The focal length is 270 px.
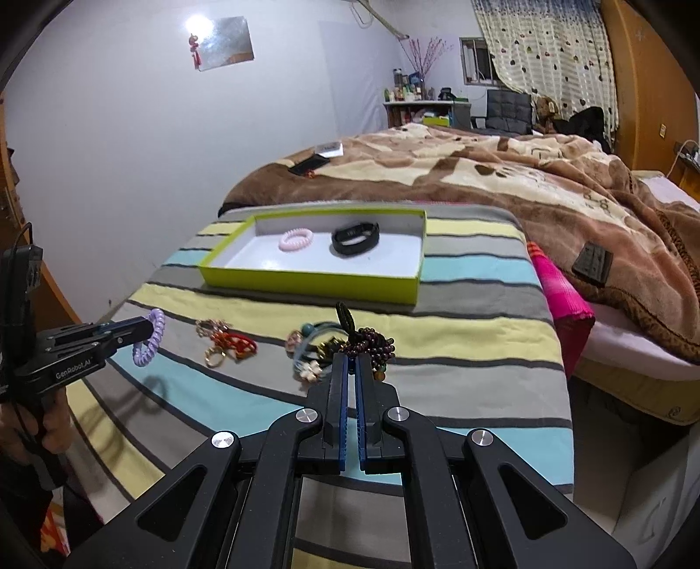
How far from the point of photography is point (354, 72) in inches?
68.21

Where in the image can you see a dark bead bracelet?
(372, 344)

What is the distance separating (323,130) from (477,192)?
1671 millimetres

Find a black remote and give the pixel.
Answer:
[593, 263]

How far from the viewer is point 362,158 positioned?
3.055ft

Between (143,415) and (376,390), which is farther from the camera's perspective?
(143,415)

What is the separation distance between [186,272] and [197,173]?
4.298ft

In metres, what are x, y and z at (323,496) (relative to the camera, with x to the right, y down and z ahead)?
(-0.015, 0.126, 0.132)

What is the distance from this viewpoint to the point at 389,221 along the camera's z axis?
35.7cm

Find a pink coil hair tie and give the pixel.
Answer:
(296,240)

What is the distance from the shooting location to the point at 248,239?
0.41 metres

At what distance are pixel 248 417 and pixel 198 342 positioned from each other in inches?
4.67

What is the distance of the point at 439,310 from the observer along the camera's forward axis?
9.34 inches

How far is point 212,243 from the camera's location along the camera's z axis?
442 millimetres

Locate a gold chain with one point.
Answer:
[212,326]

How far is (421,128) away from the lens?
133.7 centimetres

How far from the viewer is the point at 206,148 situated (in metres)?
1.27

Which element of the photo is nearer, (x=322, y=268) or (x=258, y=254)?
(x=322, y=268)

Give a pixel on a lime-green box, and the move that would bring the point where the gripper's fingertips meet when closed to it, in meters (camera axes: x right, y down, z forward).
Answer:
(306, 280), offset (-0.043, -0.050, 0.140)

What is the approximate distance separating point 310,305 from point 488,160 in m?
0.91

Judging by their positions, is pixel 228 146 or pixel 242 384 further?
pixel 228 146

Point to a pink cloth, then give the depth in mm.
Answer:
[565,302], 311 mm

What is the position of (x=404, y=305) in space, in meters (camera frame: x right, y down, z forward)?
(0.054, 0.011, 0.252)
